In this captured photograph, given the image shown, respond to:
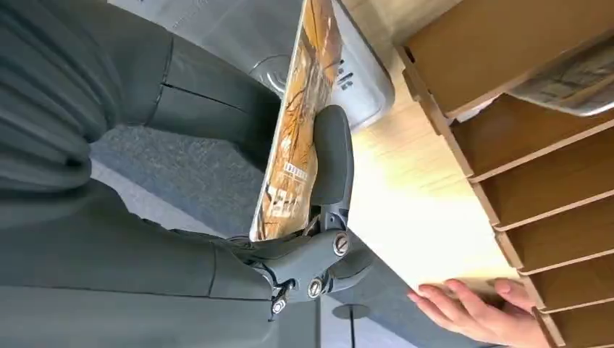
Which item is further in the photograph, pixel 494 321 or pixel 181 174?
pixel 181 174

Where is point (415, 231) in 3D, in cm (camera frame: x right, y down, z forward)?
(10.1, 5.1, 29.0)

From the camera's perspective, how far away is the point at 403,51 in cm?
15.5

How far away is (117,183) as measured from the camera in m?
1.378

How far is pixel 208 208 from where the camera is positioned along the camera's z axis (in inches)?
59.58

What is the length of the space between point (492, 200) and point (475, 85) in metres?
0.051

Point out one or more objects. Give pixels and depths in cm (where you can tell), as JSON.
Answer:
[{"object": "grey-white sensor", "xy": [361, 79], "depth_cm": 14.6}, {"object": "card", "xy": [297, 123]}]

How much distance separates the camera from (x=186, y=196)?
144.5 centimetres

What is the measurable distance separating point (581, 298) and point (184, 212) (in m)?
1.581

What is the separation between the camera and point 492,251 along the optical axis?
314mm

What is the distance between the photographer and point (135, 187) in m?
1.400

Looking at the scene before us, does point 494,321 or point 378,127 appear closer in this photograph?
point 378,127

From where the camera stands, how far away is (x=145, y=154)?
1244 mm

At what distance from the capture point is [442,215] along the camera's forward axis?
0.892ft

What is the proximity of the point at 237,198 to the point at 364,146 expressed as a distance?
50.56 inches

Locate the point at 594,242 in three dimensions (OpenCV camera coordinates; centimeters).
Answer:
(12.0, 2.8, 13.0)

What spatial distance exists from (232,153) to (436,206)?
1.057 m

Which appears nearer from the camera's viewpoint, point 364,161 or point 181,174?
point 364,161
